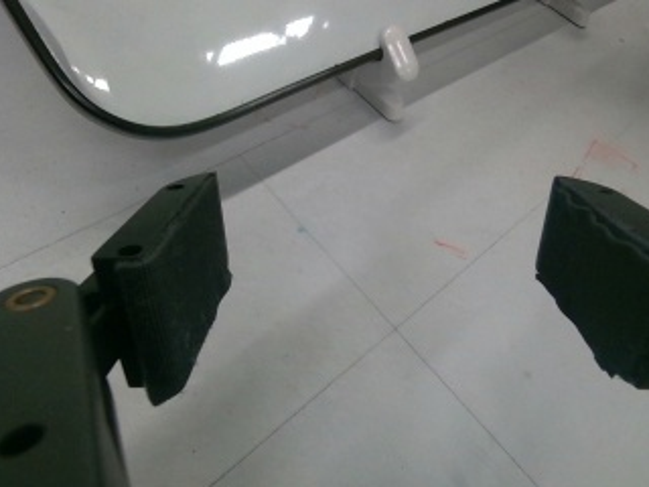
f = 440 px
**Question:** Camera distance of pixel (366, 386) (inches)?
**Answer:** 5.4

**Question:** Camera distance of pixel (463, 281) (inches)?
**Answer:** 6.3

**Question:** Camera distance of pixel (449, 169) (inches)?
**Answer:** 7.5

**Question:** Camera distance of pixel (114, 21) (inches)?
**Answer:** 5.1

